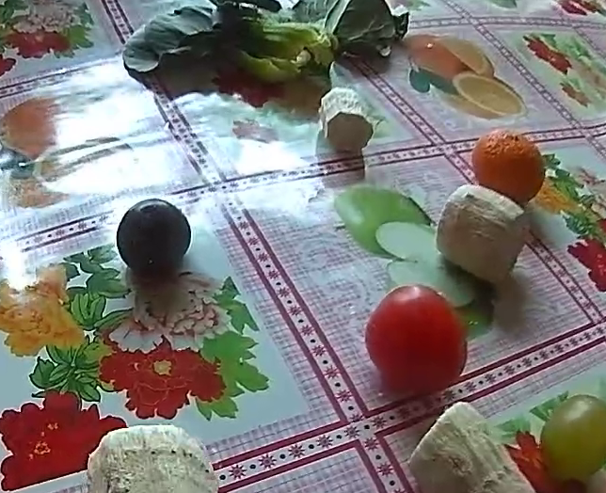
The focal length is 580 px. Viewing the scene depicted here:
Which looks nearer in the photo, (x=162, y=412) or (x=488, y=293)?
(x=162, y=412)

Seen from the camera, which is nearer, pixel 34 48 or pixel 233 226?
pixel 233 226

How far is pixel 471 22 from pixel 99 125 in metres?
0.291

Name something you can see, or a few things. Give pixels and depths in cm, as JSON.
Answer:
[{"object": "green fruit", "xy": [578, 437], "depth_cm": 16.0}, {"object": "dark plum", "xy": [154, 235], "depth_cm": 19.9}, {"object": "fruit-print cloth", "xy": [96, 341], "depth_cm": 18.6}]

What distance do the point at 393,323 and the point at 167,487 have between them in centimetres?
9.3

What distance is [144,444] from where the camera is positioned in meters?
0.107

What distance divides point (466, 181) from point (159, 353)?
175mm

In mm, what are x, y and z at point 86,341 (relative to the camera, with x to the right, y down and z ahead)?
(-73, 32, 185)

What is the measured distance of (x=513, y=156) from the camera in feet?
0.838

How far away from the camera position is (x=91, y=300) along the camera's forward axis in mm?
199

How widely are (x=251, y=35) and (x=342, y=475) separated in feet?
0.804

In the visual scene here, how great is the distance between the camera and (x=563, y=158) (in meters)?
0.315

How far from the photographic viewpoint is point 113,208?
236 mm

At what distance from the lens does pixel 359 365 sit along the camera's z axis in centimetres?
19.2

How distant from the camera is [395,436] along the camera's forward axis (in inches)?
6.82

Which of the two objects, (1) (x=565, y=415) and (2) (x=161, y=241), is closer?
(1) (x=565, y=415)

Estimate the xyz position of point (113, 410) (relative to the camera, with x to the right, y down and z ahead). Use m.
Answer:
(-0.058, 0.050, 0.167)

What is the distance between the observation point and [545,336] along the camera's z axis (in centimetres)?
21.4
